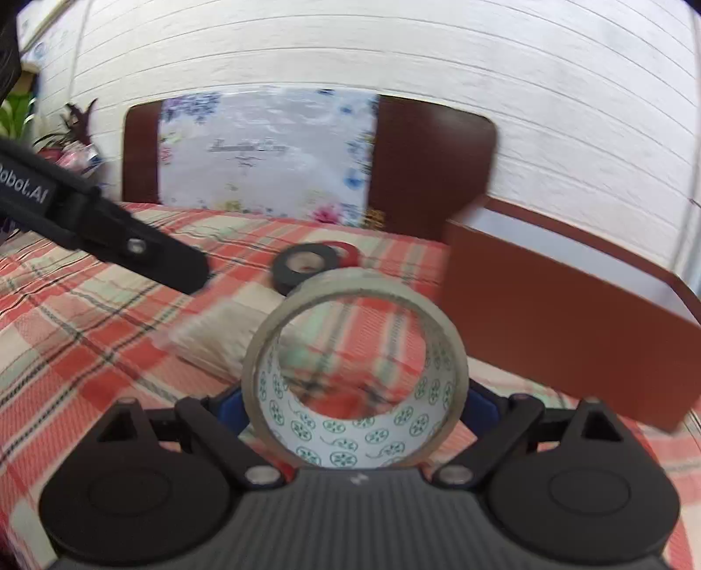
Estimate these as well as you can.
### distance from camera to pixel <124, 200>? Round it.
Approximately 65 cm.

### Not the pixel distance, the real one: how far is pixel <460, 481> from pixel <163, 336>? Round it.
Approximately 24 cm.

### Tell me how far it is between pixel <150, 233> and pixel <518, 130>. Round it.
Approximately 56 cm.

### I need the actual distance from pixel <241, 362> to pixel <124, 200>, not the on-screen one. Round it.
Approximately 74 cm.

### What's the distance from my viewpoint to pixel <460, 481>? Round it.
Approximately 5 cm.

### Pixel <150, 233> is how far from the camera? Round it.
Approximately 9 cm.

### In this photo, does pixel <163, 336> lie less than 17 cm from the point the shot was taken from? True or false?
False.

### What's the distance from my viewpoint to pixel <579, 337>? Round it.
Approximately 20 cm.

